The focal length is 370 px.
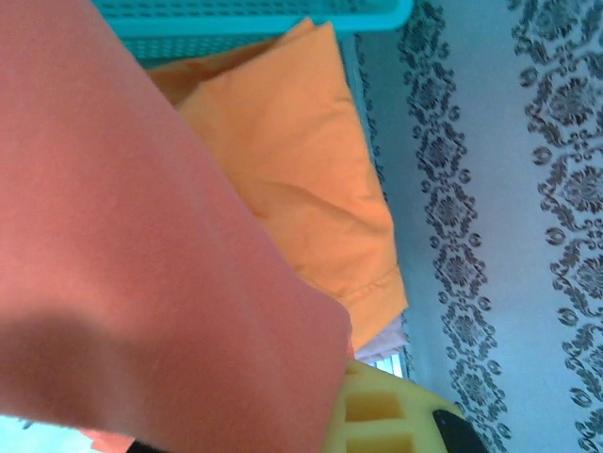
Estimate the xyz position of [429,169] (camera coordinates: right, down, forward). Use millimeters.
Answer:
(131, -63, 380)

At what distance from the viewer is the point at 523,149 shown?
0.280m

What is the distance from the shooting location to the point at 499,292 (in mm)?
319

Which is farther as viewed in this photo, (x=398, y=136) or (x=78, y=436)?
(x=398, y=136)

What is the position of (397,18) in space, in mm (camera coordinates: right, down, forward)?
(83, -184, 319)

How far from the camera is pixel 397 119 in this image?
41.7cm

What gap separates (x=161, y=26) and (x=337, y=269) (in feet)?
0.727

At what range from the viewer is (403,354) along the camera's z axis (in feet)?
1.507

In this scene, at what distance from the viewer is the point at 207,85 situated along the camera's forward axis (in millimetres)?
280

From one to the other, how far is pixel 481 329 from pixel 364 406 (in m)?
0.320

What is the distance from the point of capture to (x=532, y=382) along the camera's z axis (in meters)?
0.301

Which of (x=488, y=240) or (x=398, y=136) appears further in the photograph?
(x=398, y=136)

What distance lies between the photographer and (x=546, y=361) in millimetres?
286

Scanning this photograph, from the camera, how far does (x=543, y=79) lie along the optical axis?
0.258 m

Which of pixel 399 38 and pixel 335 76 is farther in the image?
pixel 399 38

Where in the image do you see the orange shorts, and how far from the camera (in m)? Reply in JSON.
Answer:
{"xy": [283, 160], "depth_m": 0.304}

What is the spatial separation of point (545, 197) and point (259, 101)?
22.6cm

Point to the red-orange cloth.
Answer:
(141, 245)

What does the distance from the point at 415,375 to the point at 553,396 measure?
0.596 feet
